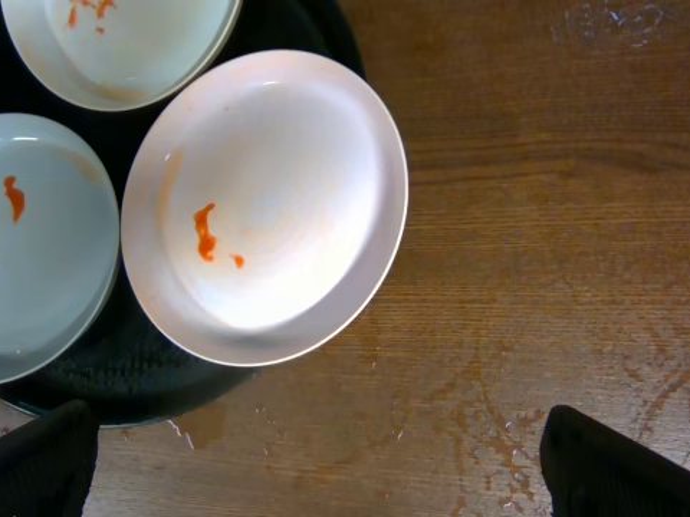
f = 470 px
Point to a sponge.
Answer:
There isn't a sponge in this view.
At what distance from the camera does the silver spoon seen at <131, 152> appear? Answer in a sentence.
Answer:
I can't tell, because I don't see any silver spoon.
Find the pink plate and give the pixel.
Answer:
<270, 201>
